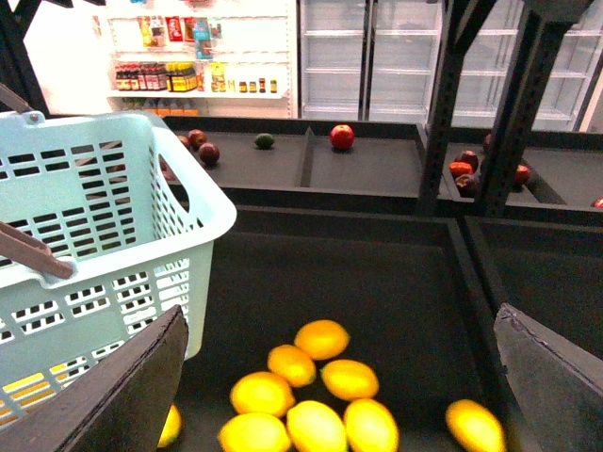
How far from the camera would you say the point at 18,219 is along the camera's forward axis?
1.410ft

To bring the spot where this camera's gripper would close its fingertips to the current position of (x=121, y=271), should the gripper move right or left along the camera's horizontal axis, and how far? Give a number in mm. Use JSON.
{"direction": "left", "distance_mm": 126}

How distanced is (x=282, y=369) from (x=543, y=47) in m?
0.76

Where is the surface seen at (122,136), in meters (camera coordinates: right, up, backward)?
(-0.218, 0.115, -0.453)

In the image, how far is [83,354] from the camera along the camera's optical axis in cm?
29.9

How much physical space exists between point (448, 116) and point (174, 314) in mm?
863

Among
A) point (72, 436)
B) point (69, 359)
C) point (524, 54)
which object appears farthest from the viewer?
point (524, 54)

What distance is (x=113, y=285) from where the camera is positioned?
277 millimetres

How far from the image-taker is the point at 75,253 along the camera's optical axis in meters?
0.47

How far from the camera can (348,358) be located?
2.020ft

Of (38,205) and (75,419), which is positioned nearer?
(75,419)

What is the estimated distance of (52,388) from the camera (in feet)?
0.99

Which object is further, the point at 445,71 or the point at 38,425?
the point at 445,71

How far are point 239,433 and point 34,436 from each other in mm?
431

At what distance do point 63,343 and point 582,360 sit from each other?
31.6 cm

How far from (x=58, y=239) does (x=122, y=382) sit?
472 mm

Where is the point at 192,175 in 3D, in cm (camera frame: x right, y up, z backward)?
(-10.1, 5.1, -34.5)

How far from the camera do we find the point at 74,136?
431 mm

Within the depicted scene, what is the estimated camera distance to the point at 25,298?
0.739 ft

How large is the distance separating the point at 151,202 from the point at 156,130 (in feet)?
0.34

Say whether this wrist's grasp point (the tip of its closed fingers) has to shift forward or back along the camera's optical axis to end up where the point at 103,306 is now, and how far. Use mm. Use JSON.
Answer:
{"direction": "forward", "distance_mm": 183}

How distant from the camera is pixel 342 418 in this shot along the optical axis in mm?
524

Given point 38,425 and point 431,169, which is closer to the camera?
point 38,425

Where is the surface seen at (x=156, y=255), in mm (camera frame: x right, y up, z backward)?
(-98, -17, -253)

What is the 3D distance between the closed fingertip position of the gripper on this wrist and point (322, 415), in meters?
0.42

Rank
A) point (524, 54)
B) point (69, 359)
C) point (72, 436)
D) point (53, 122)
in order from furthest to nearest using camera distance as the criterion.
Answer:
1. point (524, 54)
2. point (53, 122)
3. point (69, 359)
4. point (72, 436)

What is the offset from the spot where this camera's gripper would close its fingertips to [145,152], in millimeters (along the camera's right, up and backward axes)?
(-199, 118, -356)
